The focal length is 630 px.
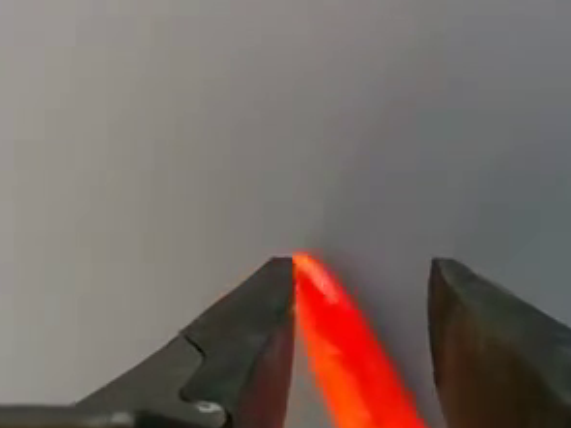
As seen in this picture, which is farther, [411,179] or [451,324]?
[411,179]

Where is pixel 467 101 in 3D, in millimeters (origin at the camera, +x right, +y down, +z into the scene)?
(31, -19, 107)

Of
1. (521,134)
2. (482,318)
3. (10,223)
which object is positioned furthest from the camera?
(10,223)

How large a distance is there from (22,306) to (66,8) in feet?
0.209

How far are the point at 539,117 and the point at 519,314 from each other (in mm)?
39

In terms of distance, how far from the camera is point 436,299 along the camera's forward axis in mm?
100

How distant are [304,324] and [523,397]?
58mm

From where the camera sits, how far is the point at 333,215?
0.386ft

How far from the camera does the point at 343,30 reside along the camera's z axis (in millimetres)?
106

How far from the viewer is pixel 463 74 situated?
105mm

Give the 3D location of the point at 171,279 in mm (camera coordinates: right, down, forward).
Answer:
(-23, 13, 128)

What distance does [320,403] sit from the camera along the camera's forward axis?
0.132m

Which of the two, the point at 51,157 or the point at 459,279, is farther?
the point at 51,157

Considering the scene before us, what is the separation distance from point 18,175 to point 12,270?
2.1 centimetres

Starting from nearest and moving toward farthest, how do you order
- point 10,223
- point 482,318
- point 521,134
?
1. point 482,318
2. point 521,134
3. point 10,223

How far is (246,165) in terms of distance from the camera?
0.384 ft

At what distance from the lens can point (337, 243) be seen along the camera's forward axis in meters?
0.119

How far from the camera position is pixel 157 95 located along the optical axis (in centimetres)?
11.5

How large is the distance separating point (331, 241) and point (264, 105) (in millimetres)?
29

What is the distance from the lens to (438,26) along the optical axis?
10.3cm

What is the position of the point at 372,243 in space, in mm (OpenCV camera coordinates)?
(16, 5, 118)

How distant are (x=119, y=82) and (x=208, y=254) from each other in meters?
0.037

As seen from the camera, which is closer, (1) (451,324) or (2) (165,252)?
(1) (451,324)
